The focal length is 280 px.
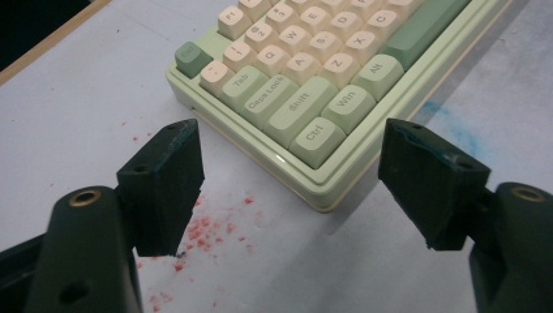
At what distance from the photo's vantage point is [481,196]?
74mm

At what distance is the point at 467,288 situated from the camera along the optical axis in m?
0.11

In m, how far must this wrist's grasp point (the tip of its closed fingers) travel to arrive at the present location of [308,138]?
0.03

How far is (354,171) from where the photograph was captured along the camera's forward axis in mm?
134

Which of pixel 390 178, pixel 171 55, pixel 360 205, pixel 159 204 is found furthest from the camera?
pixel 171 55

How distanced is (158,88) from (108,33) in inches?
5.40

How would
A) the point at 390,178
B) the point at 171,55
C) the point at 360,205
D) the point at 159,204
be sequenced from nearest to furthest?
the point at 159,204 → the point at 390,178 → the point at 360,205 → the point at 171,55

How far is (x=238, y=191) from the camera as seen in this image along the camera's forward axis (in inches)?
6.38

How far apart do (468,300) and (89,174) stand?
0.769 ft

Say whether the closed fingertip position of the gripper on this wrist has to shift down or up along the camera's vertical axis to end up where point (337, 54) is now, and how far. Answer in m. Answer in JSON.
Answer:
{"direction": "up", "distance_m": 0.051}

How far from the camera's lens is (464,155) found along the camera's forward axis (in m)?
0.08

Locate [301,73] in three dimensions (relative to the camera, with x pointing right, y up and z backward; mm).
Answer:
(13, 45, -152)

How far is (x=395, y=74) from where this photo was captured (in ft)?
0.46

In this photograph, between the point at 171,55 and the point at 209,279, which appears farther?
the point at 171,55

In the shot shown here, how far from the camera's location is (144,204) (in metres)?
0.07

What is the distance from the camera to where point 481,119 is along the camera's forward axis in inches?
5.59

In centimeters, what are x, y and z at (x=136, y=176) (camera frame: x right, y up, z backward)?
(-3.6, -0.5, -7.2)

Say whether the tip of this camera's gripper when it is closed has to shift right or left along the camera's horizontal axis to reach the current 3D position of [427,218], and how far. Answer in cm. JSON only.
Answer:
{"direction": "right", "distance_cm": 4.0}

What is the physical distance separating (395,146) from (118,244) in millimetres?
87

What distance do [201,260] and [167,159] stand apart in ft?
0.28

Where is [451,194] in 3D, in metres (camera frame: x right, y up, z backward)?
(0.046, -0.010, -0.074)

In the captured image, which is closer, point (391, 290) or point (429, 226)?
point (429, 226)

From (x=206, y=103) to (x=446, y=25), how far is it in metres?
0.14

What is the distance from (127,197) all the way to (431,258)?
0.388 ft

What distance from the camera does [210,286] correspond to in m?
0.14

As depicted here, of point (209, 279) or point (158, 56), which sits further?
point (158, 56)

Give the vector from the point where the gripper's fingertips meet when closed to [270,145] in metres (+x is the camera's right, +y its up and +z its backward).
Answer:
(-0.008, 0.001, -0.034)
